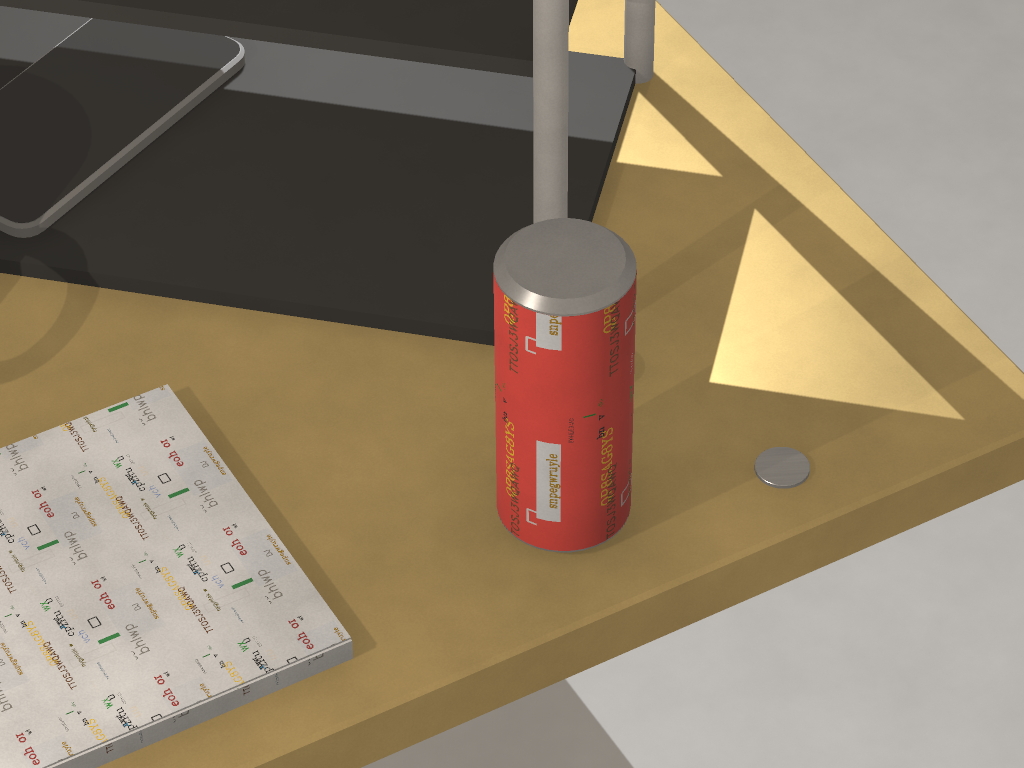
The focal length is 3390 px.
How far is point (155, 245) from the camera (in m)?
1.448
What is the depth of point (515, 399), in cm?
127.5
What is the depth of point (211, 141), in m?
1.498
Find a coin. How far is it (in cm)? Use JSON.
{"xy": [782, 467], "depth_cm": 135.7}
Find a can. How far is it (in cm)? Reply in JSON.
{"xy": [564, 383], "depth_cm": 125.8}
